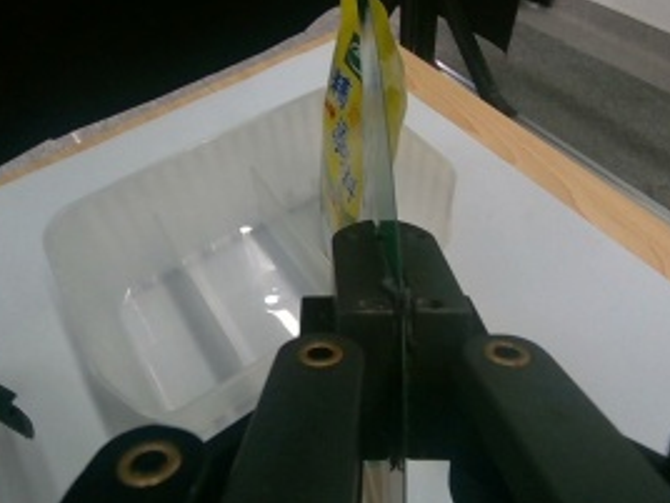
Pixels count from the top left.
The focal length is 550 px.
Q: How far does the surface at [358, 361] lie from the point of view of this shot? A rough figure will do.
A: 7 centimetres
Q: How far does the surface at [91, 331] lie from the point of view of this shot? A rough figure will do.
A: 32 centimetres
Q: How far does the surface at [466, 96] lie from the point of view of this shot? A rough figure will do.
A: 55 centimetres
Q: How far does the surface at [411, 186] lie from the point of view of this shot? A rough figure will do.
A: 39 centimetres
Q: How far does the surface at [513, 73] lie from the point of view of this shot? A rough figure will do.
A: 160 centimetres
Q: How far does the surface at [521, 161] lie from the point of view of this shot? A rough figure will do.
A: 49 centimetres
